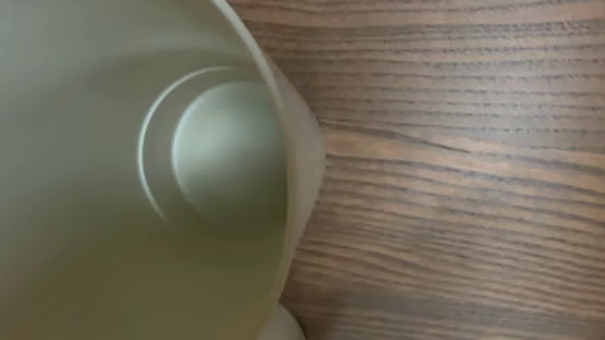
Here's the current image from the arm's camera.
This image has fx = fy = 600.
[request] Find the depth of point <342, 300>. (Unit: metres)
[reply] 0.267
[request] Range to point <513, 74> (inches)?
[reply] 9.9
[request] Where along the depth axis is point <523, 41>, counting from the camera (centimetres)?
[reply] 24.9
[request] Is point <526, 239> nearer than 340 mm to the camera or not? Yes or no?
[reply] Yes
